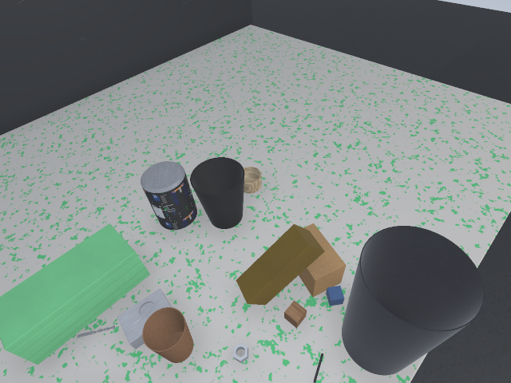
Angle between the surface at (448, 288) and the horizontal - 88 degrees
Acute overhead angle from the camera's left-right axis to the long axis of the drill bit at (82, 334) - 13 degrees
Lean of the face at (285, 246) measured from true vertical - 51 degrees
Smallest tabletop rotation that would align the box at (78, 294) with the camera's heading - 48 degrees
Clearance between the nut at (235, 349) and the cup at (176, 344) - 6 cm
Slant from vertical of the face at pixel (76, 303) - 0 degrees
